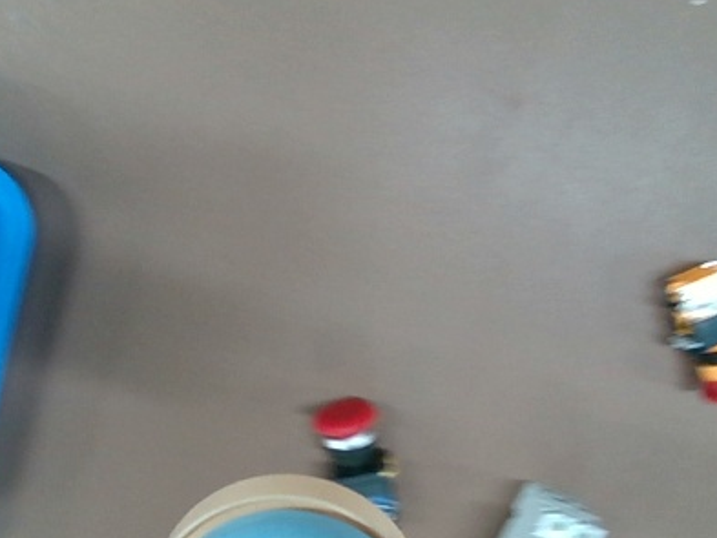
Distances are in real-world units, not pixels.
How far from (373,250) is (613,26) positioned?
0.582 feet

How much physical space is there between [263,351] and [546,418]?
17.9cm

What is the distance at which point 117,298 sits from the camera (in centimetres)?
41.9

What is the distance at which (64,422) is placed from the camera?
0.43 metres

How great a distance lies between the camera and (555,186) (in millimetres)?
412

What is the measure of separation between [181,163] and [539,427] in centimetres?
26.8

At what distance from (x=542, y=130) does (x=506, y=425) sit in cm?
17.7

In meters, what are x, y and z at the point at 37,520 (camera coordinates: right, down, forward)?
(-0.212, 0.166, 0.443)

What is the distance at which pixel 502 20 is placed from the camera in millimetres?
397

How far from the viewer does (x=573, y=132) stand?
0.41m

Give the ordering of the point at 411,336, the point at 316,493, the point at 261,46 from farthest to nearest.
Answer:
the point at 411,336 → the point at 261,46 → the point at 316,493

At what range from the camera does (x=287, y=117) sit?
403 mm

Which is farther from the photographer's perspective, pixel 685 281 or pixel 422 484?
pixel 422 484

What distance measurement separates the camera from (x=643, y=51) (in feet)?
1.31

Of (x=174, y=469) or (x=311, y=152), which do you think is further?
(x=174, y=469)

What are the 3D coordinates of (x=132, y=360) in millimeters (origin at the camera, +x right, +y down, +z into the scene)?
(-139, 56, 425)

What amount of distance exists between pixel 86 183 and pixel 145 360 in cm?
11.0

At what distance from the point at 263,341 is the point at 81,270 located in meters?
0.12

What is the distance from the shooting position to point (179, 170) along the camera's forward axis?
1.336 ft

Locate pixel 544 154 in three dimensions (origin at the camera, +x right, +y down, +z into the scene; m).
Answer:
(0.104, -0.064, 0.409)

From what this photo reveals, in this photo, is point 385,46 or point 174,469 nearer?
point 385,46

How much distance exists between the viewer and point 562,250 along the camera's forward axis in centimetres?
41.8

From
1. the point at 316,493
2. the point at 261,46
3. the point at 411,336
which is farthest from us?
the point at 411,336
